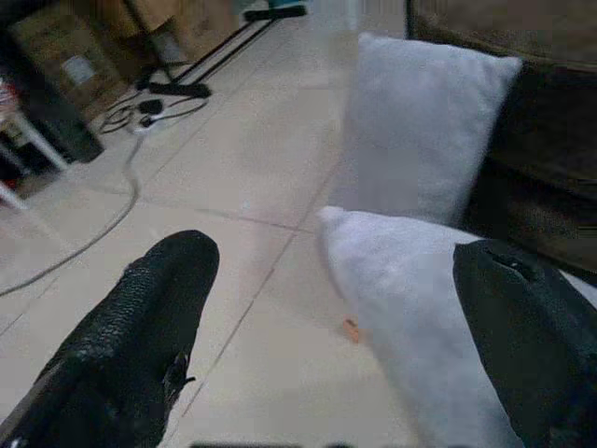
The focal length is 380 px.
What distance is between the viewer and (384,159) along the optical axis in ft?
1.551

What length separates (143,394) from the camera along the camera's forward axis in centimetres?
6.8

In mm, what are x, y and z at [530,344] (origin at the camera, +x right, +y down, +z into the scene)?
(43, 23, 72)

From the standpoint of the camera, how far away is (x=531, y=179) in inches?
19.00

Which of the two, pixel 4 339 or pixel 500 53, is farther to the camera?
pixel 4 339

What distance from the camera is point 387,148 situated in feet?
1.530

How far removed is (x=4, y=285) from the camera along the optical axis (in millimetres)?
989

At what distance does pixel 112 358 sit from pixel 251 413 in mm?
584

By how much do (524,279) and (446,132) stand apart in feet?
1.203

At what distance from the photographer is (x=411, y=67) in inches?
17.22

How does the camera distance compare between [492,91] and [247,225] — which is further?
[247,225]

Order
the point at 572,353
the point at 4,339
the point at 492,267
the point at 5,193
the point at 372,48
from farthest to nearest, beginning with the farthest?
the point at 5,193 > the point at 4,339 > the point at 372,48 > the point at 492,267 > the point at 572,353

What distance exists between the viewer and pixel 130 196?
1.092 metres

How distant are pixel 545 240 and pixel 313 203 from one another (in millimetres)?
449

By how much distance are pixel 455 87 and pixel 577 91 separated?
10.8 cm

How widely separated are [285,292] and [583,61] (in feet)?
1.783

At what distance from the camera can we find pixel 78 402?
62 millimetres

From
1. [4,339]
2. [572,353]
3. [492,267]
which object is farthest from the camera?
[4,339]

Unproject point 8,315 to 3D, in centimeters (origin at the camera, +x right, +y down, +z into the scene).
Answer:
(-70.1, 22.3, 90.2)

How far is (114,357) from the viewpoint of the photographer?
0.062m

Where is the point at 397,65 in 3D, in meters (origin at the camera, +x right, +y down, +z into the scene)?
(0.112, -0.186, 0.456)

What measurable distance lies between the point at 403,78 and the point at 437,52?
0.044m

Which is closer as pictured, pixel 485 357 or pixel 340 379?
pixel 485 357
